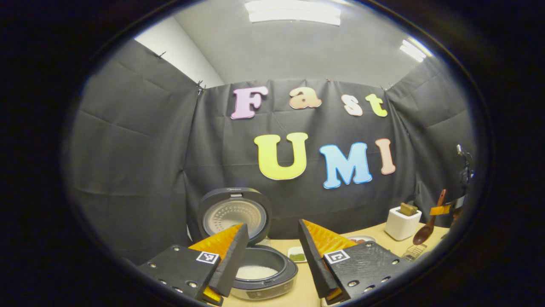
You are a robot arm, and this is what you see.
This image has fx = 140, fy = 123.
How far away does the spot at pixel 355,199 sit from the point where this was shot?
Approximately 29.9in.
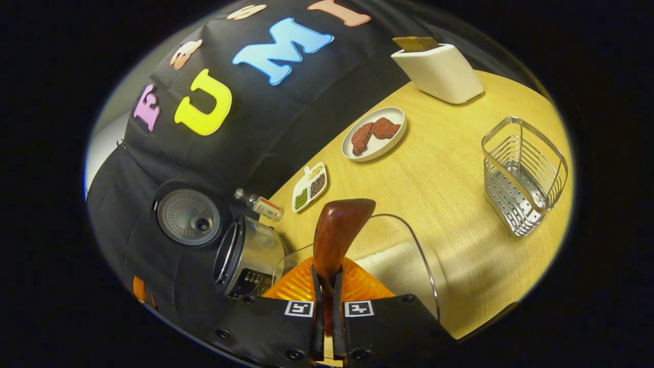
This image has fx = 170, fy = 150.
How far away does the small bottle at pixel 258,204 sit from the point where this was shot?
Approximately 20.8in.
